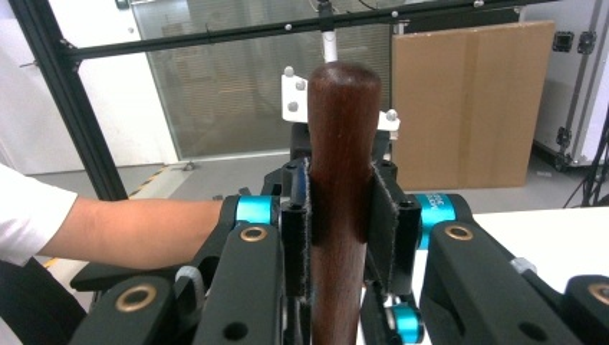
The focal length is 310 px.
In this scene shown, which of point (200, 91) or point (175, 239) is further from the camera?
point (200, 91)

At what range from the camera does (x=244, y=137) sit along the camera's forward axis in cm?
285.6

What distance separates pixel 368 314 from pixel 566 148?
2325 mm

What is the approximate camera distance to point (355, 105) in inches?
3.21

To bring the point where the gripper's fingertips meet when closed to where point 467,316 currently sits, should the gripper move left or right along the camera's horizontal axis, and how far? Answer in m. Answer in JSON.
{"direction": "right", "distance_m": 0.019}

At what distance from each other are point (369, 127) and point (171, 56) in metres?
2.928

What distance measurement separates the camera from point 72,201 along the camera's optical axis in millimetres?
386

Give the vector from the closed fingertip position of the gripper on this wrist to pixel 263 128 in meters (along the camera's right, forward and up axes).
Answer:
(-0.374, 2.692, 0.395)

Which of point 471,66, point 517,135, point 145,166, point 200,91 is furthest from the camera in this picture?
point 145,166

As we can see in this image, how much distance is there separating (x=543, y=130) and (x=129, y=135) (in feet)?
11.029

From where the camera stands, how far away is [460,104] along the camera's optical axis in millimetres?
1701

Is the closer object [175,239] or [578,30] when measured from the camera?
[175,239]

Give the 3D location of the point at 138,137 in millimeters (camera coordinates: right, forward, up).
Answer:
(-1576, 2956, 330)

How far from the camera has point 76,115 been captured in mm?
715

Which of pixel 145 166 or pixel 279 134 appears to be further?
pixel 145 166

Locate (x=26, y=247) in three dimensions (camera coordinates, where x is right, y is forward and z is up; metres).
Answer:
(-0.322, 0.359, -0.088)

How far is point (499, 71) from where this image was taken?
162.6 cm

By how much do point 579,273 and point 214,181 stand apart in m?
2.419

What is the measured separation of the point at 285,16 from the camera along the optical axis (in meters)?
2.384

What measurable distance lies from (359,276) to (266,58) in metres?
2.649

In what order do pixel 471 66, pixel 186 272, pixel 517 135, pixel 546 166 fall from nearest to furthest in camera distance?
1. pixel 186 272
2. pixel 471 66
3. pixel 517 135
4. pixel 546 166

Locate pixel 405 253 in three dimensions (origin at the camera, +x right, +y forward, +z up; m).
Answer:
(0.026, 0.080, -0.021)

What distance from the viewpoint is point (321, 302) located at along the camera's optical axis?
0.115m

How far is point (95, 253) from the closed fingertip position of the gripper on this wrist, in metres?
0.395

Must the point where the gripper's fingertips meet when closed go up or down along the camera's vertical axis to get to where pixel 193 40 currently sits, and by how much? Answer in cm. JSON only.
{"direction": "up", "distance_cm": 38.1}

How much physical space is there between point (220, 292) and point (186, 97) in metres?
2.963

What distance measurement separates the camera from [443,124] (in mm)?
1753
